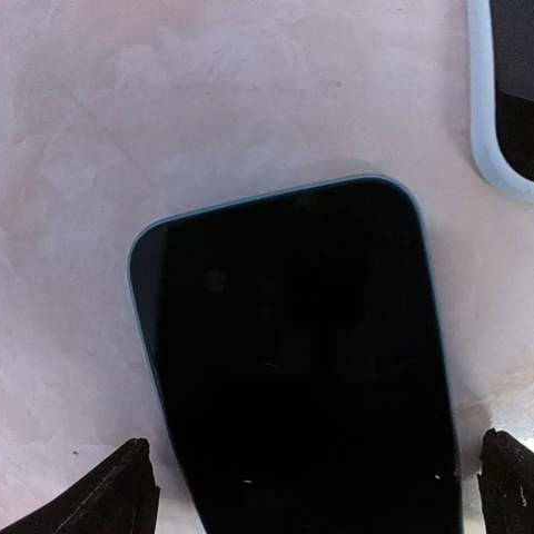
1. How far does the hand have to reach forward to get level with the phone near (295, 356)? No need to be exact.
Still 1 centimeter.
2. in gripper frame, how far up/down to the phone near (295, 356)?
The gripper should go 29 mm up.
